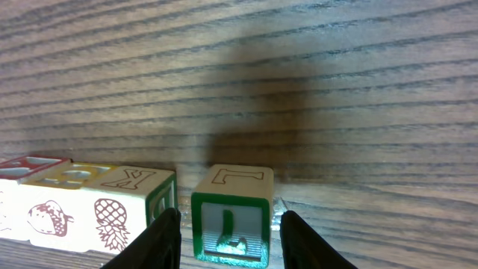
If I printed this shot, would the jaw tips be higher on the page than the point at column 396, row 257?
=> Yes.
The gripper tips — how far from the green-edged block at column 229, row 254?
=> 13 mm.
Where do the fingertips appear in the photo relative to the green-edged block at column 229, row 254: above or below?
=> Above.
